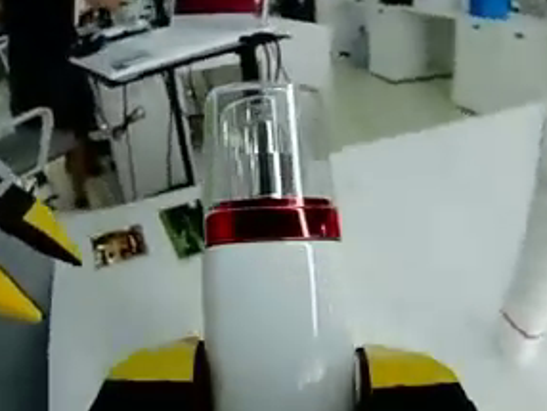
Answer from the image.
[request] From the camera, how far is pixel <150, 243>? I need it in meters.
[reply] 0.43
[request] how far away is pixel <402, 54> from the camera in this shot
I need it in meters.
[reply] 3.40
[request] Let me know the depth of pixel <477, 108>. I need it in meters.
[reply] 2.69
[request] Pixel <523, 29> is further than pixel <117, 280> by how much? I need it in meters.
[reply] 1.72
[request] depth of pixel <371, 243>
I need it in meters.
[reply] 0.41
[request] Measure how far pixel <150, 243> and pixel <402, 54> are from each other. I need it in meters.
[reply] 3.54
